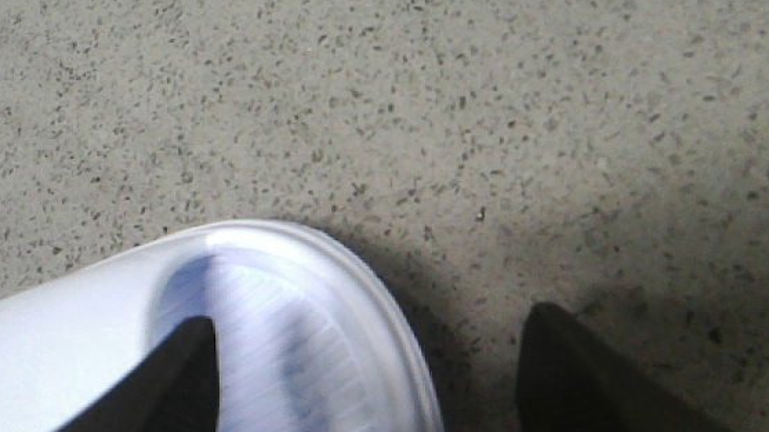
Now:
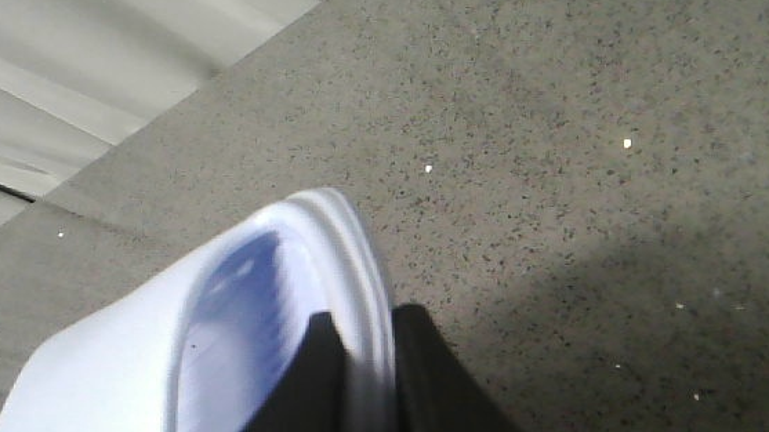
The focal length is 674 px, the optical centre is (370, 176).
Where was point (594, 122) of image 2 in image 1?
[48, 168]
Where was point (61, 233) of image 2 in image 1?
out of view
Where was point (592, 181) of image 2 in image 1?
[30, 266]
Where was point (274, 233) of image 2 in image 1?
moved
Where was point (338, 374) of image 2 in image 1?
on the gripper
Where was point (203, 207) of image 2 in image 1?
out of view
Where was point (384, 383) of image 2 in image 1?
on the gripper
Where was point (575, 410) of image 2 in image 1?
out of view
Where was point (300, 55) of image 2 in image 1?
out of view
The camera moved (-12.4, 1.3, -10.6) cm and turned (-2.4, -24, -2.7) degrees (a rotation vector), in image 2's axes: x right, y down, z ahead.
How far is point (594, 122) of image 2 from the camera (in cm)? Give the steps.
Match in image 1: (48, 168)
Lens distortion: small
With the camera's turn undone = (48, 168) rotated by (2.4, 24, 2.7) degrees = (353, 134)
Disparity in x = 353 − 594 = -241 px
Pixels from centre = 353 − 370 = -17 px
Depth = (focal length × move right − pixels from centre × move ahead) / disparity = (674 × (-12.4) − (-17) × (-10.6)) / (-241) = (-8357.6 − 180.2) / (-241) = -8537.8 / (-241) = 35.4 cm
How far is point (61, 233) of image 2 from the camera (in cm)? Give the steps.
Match in image 1: out of view, so can't triangulate
Depth by eye ≈ 85.3 cm
